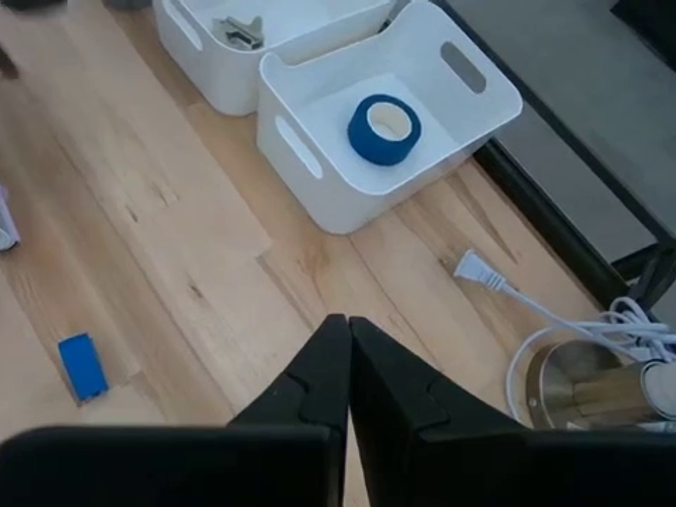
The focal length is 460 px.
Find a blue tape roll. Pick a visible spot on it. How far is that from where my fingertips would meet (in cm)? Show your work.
Where the fingertips would meet: pixel (350, 332), depth: about 10.9 cm
Blue tape roll: pixel (383, 126), depth: about 40.8 cm
Forward = object depth - fingertip depth = 40.8 - 10.9 = 29.9 cm
Right of the fingertips: about 5.8 cm
Down from the fingertips: about -13.3 cm
Straight-line distance = sqrt(forward^2 + right^2 + down^2) = sqrt(29.9^2 + 5.8^2 + (-13.3)^2) = 33.2 cm
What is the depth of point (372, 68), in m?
0.44
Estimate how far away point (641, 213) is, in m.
1.69
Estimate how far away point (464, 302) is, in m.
0.38
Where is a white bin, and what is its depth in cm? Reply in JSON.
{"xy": [347, 189], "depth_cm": 31.3}
